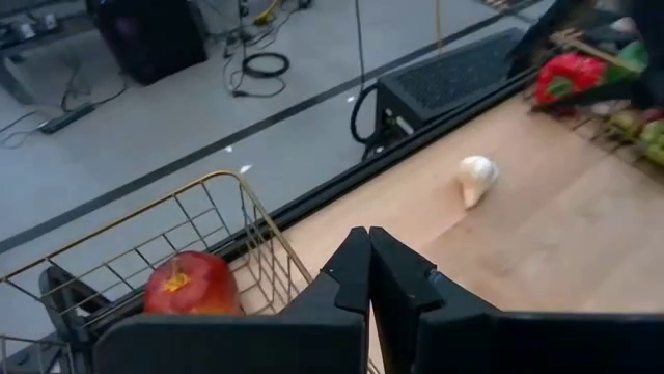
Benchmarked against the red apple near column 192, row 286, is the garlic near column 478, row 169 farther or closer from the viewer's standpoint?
farther
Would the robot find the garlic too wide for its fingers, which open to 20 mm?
yes
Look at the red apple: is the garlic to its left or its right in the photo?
right
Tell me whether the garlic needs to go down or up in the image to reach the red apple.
down
